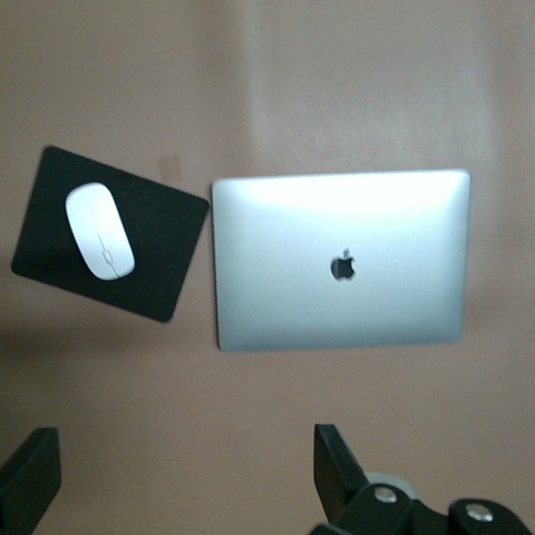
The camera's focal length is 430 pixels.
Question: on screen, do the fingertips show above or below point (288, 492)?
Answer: above

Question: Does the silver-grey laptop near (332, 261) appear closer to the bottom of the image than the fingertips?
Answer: no

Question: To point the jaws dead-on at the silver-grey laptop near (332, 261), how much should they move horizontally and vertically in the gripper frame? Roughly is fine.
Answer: right by 15 cm, up by 4 cm

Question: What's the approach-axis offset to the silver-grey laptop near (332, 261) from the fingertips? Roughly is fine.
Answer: ~36 cm

